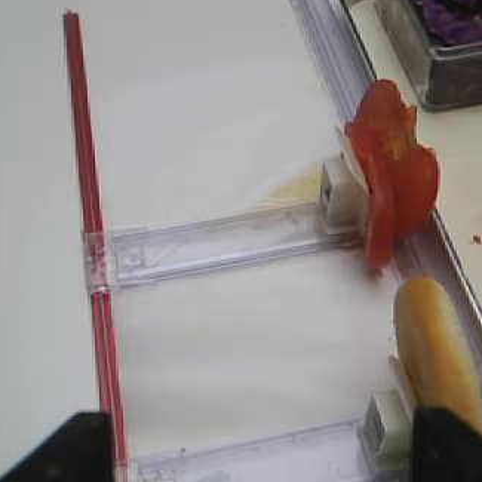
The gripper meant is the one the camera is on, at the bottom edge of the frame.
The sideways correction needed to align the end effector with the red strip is 80 mm to the left.
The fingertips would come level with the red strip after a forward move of 251 mm.
